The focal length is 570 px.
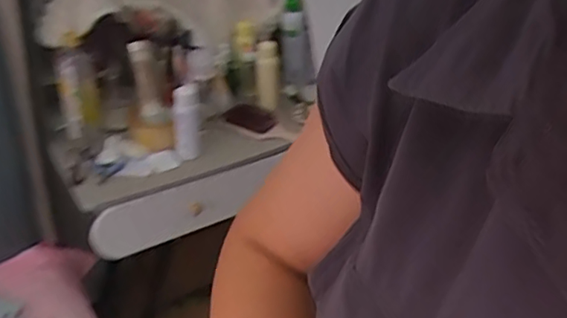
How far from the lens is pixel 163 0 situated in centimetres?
116.1

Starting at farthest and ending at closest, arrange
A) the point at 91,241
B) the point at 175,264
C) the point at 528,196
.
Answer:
the point at 175,264 → the point at 91,241 → the point at 528,196

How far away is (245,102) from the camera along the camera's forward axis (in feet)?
4.121

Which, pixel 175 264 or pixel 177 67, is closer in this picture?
pixel 177 67

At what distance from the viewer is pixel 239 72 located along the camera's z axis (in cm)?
127.8

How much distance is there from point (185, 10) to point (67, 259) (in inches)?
23.02

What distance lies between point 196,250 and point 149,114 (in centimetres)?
41.9

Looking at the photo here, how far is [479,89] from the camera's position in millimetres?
193

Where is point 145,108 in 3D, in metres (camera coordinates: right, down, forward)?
(-0.268, -0.098, 1.102)

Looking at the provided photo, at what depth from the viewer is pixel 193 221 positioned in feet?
3.606

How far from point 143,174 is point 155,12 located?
34.6 cm

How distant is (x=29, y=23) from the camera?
1.035m

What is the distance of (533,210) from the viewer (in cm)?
16.1

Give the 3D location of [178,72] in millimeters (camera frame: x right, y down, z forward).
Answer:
(-208, -171, 1119)

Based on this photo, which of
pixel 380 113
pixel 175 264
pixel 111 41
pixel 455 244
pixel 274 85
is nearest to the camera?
pixel 455 244

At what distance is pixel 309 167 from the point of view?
335 mm

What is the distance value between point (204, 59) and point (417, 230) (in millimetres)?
969

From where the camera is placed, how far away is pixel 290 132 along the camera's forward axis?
1.204 m

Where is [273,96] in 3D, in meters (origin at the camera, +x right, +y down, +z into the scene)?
(-0.021, -0.134, 1.214)

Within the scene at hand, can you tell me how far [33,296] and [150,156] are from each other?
32.3 cm

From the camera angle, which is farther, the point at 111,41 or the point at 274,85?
the point at 274,85

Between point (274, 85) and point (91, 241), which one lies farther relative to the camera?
point (274, 85)

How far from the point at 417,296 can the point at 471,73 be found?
0.285 ft
